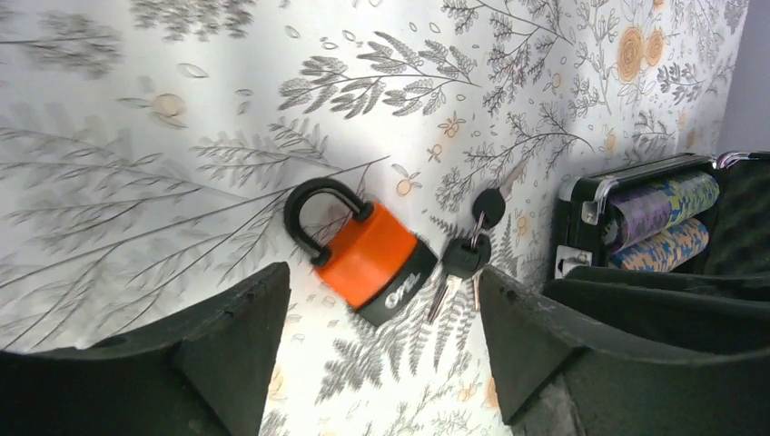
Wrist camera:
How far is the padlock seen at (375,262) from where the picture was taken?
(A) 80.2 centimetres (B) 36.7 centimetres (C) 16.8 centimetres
(C)

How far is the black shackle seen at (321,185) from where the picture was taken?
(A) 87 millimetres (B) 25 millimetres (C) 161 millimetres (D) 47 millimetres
(C)

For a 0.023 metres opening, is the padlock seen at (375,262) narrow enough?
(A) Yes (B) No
(B)

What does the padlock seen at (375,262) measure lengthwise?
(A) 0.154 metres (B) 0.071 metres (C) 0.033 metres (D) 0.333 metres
(B)

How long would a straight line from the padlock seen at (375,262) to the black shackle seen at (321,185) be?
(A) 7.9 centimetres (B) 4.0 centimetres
(B)

